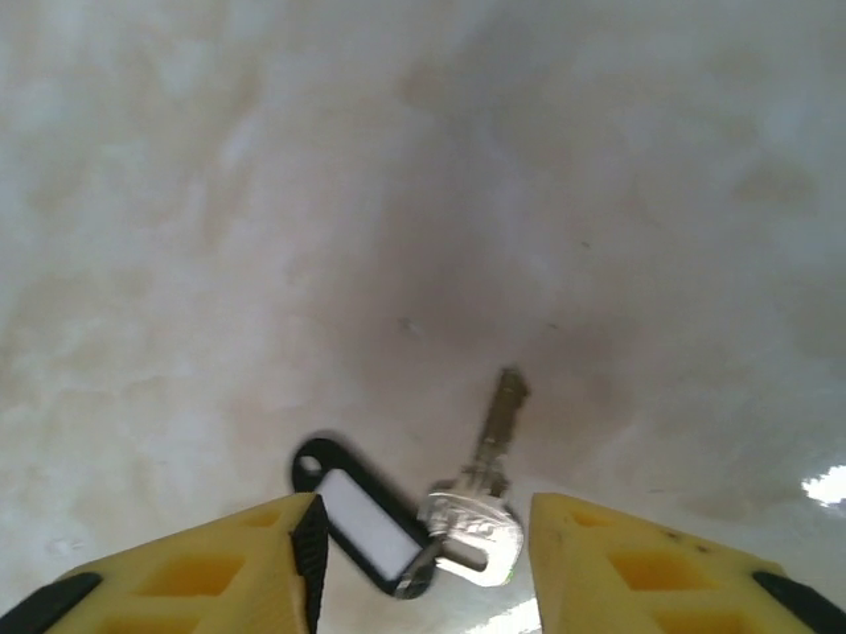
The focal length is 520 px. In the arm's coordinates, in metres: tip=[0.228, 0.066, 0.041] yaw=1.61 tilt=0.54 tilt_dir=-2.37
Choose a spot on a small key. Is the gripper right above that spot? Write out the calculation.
Small key: at (465, 509)
Spot straight below the gripper: (477, 462)
Offset right in the image ~ -0.003 m
Offset up in the image ~ -0.012 m
Image right, in the arm's axes = (cos(yaw), sin(yaw)) = (cos(1.61), sin(1.61)) = (-0.039, 0.999)
Image up, in the arm's axes = (-sin(yaw), cos(yaw)) = (-0.999, -0.039)
Move = offset right * image right + offset up * image up = -0.003 * (-0.039, 0.999) + (-0.012) * (-0.999, -0.039) = (0.012, -0.003) m
New position = tip + move = (0.228, 0.066) + (0.012, -0.003) = (0.240, 0.063) m
Distance to move = sqrt(0.012**2 + (-0.003)**2) = 0.012 m
Lined up (within 0.02 m)? 0.012 < 0.02, so yes
